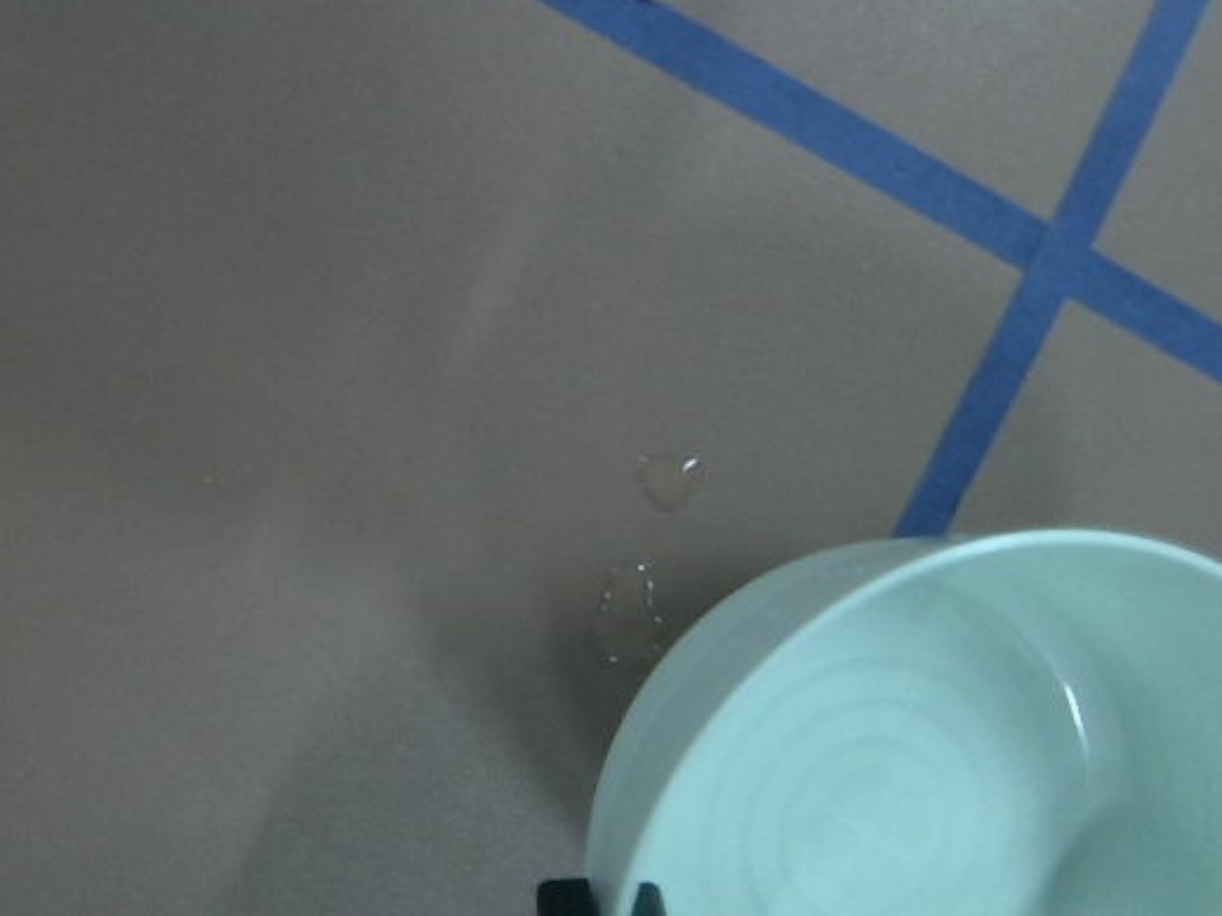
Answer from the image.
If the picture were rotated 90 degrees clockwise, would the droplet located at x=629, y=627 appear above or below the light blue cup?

above

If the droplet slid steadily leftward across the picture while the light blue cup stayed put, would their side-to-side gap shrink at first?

no

